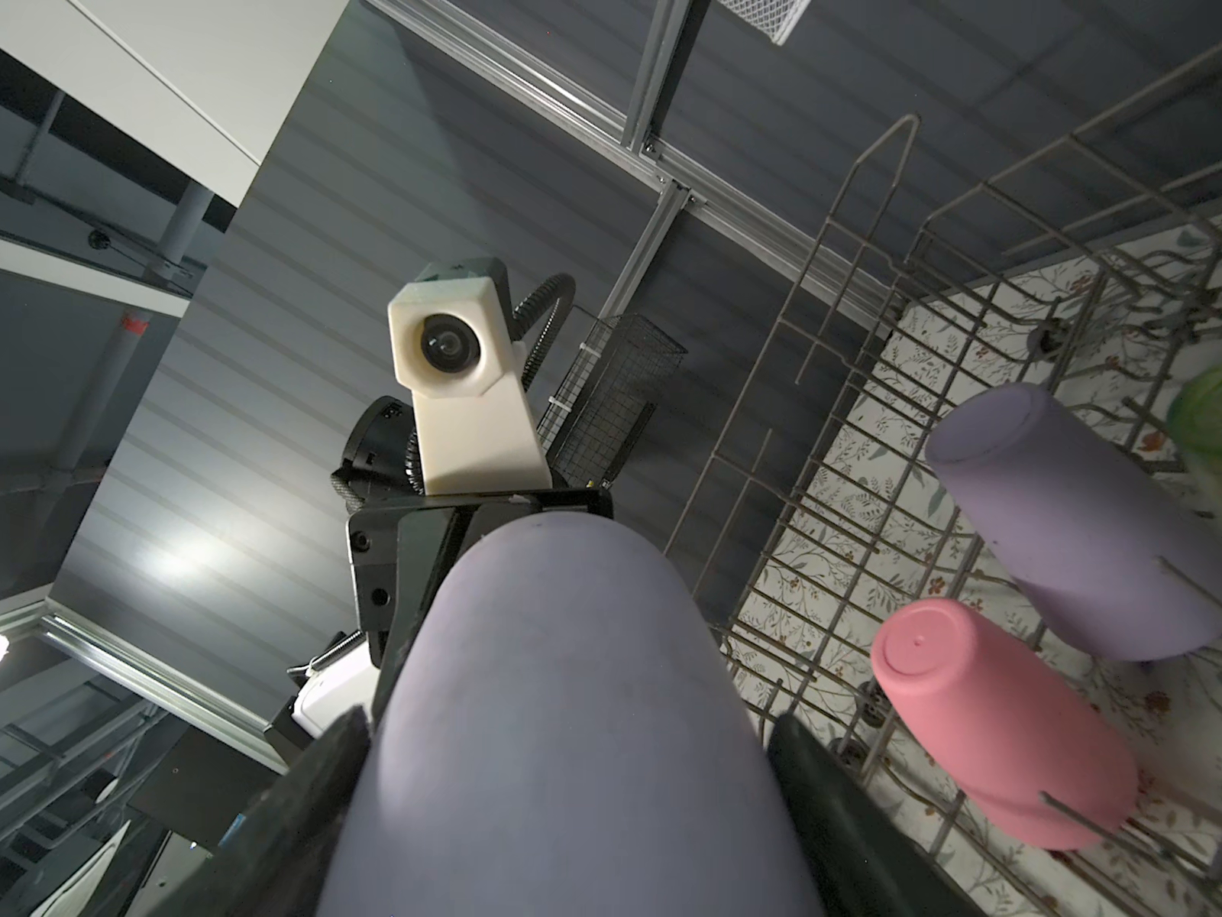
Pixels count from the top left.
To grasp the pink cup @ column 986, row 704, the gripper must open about 7 cm.
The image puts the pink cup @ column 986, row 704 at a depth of 24 cm.
